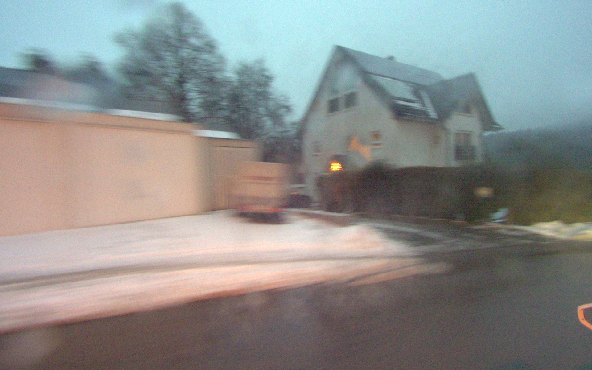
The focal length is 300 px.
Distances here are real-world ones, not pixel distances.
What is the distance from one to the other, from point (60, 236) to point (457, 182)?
11.2 meters

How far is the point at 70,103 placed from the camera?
647 cm

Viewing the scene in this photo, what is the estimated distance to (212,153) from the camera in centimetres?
974

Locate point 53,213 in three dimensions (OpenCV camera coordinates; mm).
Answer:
(-4920, 501, 6109)

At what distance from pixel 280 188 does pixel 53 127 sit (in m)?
4.99

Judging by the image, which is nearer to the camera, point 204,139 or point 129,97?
point 129,97

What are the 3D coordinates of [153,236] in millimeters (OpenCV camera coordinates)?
(-2906, 956, 6088)

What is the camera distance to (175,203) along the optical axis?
7.97 metres

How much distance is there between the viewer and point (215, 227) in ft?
22.8

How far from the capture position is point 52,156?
6.08 metres

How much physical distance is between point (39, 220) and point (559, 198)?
16.3m

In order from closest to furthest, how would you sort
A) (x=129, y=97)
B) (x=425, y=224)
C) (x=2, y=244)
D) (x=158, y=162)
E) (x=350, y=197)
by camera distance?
(x=2, y=244) < (x=129, y=97) < (x=158, y=162) < (x=425, y=224) < (x=350, y=197)

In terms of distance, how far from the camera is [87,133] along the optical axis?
6.51 meters

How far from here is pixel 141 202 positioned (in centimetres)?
734

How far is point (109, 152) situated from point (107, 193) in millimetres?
878

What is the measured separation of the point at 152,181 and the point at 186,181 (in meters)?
0.88

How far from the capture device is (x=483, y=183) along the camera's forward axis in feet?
33.6

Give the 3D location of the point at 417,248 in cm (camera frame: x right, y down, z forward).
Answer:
(268, 132, 685)

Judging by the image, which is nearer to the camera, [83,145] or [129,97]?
[83,145]

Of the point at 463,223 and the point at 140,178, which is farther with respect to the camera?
the point at 463,223

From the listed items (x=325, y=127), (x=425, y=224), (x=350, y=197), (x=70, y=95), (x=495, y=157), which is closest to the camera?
(x=70, y=95)

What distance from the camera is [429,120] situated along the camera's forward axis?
1961 centimetres

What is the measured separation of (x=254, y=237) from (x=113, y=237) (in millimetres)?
3019
